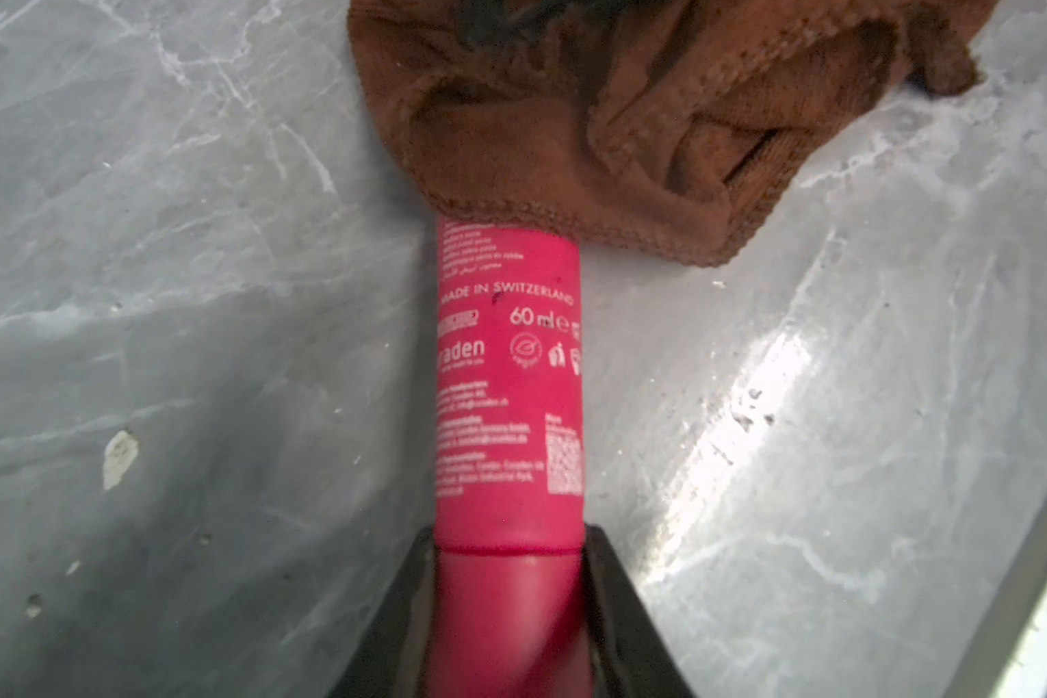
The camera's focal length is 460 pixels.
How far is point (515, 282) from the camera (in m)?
0.098
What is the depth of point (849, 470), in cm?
12.0
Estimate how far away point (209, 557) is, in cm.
11.6
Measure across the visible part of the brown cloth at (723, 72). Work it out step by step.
Real span: about 17.9 cm
Edges: (361, 83), (974, 65)
Span in the image = sqrt((974 - 361)^2 + (83 - 65)^2) = 613 px
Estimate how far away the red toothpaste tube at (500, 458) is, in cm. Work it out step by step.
Real span: about 2.9 cm
Edges: (436, 458), (582, 458)
Span in the image = 582 - 436 = 146 px
Distance from the camera = focal length * real span / span in the image = 460 * 2.9 / 146 = 9.1 cm
